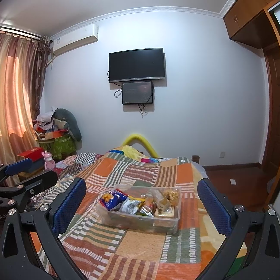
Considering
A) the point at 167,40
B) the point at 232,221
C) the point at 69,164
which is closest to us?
the point at 232,221

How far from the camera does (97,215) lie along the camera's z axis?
1.361ft

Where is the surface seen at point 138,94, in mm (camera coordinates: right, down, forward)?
(-23, -559, 1590)

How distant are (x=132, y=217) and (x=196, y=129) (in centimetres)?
157.8

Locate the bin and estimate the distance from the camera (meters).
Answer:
[166, 222], 0.303 meters

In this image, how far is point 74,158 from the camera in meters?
1.268

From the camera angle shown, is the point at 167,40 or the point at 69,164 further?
the point at 167,40

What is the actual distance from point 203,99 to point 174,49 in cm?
77.1

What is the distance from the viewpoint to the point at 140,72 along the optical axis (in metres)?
1.514

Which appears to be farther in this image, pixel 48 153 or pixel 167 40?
pixel 167 40

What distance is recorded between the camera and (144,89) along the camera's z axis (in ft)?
5.122

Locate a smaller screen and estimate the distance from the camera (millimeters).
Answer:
(137,92), 1584 millimeters

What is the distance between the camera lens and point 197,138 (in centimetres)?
168.6

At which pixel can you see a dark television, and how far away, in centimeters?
[136, 65], 149.2 centimeters

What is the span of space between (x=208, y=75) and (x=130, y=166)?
1.524 m

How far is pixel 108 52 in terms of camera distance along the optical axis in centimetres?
155.4

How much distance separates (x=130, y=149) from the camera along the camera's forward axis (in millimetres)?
1100

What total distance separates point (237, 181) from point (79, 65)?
283.0cm

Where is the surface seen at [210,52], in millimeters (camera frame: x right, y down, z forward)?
(954, -1214, 1343)

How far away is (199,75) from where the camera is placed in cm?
146.8
